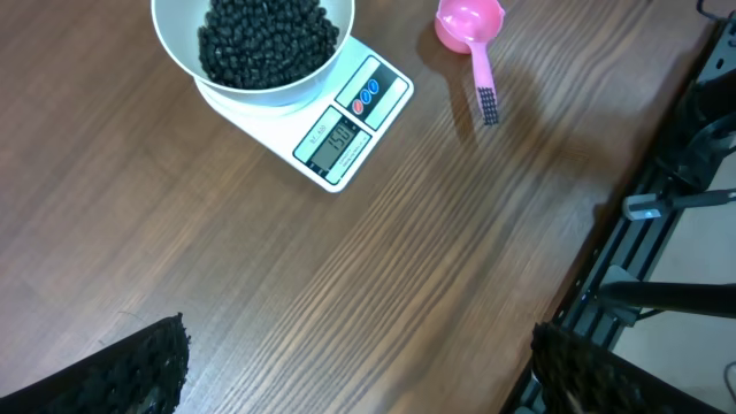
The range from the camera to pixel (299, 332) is 0.367 m.
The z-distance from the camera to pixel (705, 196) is 0.386 m.
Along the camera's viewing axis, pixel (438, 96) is 0.423 m out.
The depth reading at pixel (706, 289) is 0.280 m.
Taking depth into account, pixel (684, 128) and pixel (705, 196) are 0.081 m apart.
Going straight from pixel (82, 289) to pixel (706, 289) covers 0.537 m.
